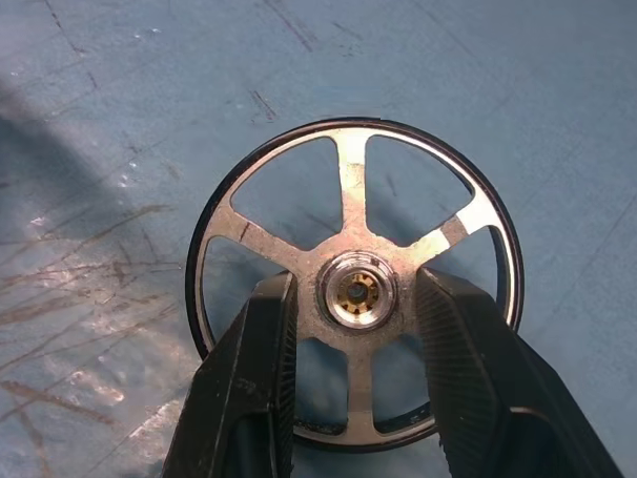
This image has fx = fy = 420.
Need the farther of the shiny silver spoked rotor at pixel (x=354, y=285) and pixel (x=158, y=36) from the camera.
Answer: Pixel (x=158, y=36)
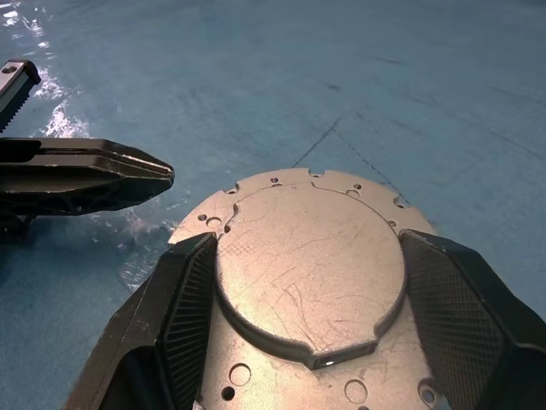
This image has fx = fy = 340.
Need the farther of pixel (x=479, y=137) and the lid at pixel (x=307, y=272) from the camera.
Answer: Pixel (x=479, y=137)
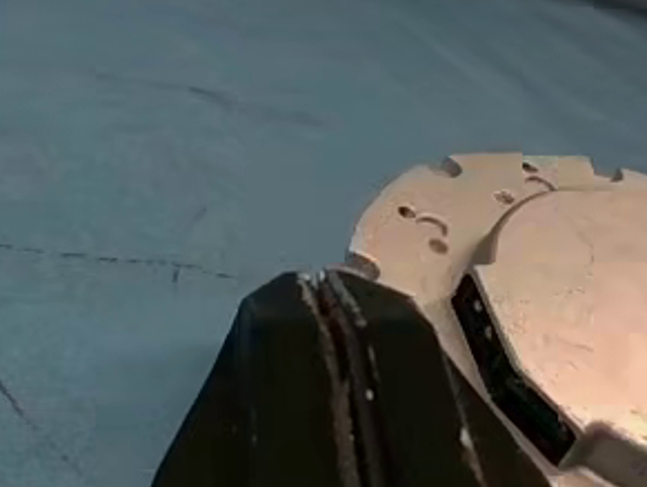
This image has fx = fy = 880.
Need the farther of pixel (x=403, y=468) and the flange at pixel (x=461, y=207) from the camera.
Answer: The flange at pixel (x=461, y=207)
